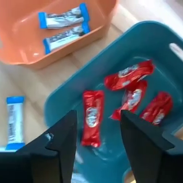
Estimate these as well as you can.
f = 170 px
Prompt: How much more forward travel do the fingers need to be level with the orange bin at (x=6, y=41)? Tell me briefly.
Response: The orange bin at (x=6, y=41): 8.3 inches.

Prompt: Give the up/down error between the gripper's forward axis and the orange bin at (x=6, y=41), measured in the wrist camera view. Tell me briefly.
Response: 1.4 inches up in the wrist view.

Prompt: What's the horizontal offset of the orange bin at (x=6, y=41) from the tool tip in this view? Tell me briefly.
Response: About 6.1 inches to the left.

